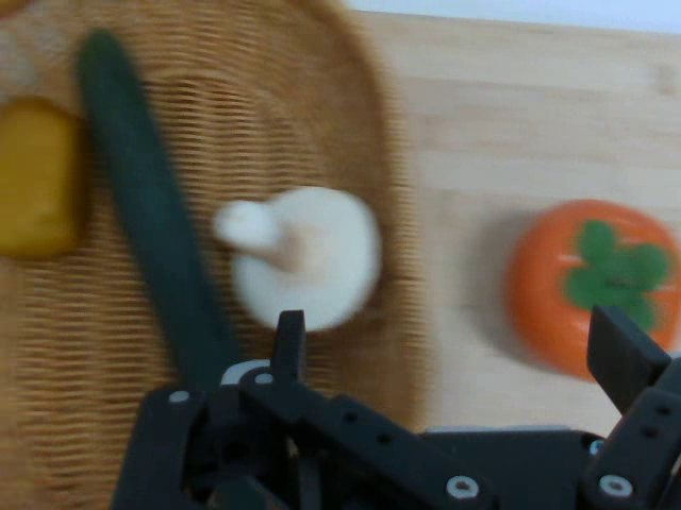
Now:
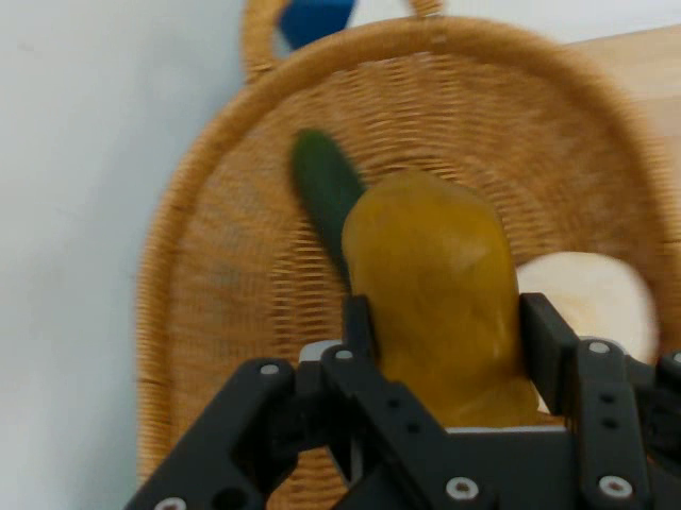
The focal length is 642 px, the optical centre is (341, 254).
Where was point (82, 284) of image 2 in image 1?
out of view
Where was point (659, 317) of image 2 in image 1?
[373, 254]
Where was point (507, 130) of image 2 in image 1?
[295, 70]
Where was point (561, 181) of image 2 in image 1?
[331, 127]
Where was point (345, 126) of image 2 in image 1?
[142, 31]
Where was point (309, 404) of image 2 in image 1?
moved
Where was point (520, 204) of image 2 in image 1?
[295, 144]
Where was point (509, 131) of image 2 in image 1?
[297, 72]
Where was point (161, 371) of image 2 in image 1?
out of view
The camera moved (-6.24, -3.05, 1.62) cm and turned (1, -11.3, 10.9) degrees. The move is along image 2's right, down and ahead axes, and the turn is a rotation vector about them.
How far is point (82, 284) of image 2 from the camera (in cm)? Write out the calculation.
Match in image 1: out of view, so can't triangulate
Depth by eye ≈ 43.3 cm
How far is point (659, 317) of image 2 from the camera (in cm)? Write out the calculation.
Match in image 1: (373, 254)
Lens distortion: small
With the camera's turn undone = (373, 254) rotated by (-1, 11.3, -10.9) degrees = (503, 247)
Shift in x = 503 - 659 = -156 px
Pixels from centre = 503 - 341 = 162 px
Depth = (focal length · move right - pixels from centre · move ahead) / shift = (642 · (-6.24) - 162 · 1.62) / (-156) = (-4006.08 - 262.44) / (-156) = -4268.52 / (-156) = 27.4 cm
